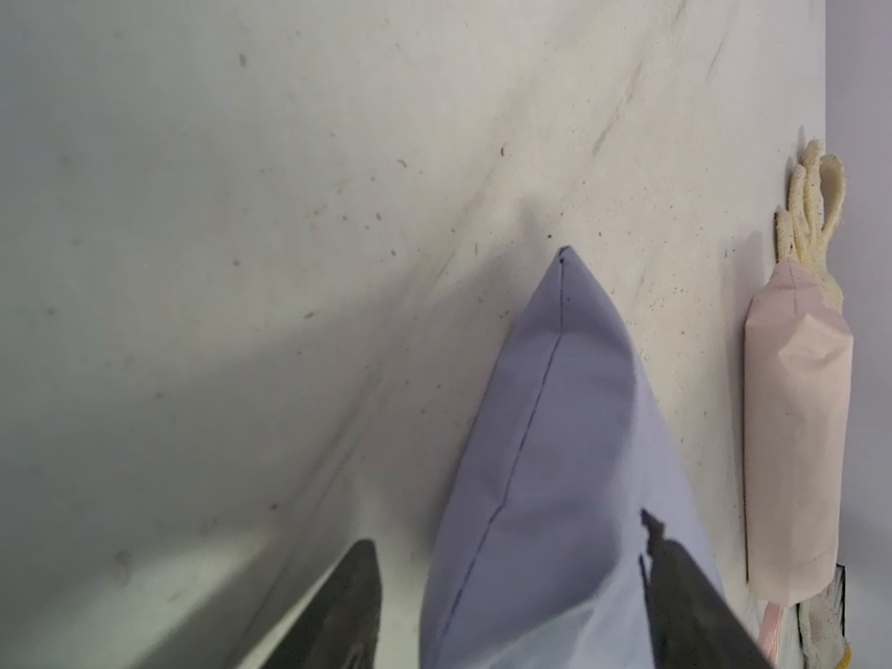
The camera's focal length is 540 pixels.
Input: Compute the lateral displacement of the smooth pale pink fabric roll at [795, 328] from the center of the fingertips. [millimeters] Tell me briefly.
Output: That's 126 mm to the right.
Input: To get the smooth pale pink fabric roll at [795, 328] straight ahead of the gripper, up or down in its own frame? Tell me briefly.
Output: It's down in the gripper's frame.
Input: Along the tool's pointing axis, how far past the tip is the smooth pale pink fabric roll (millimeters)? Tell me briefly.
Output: About 150 mm.
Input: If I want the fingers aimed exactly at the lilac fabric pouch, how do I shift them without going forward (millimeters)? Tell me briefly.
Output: Jog 1 mm to the right and 9 mm down.
